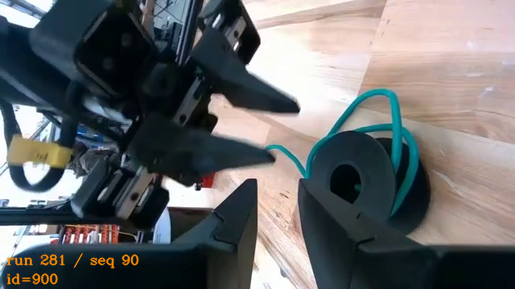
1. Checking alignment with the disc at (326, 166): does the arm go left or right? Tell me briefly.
Right, judging by the image.
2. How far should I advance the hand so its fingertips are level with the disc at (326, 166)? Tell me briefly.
7 centimeters.
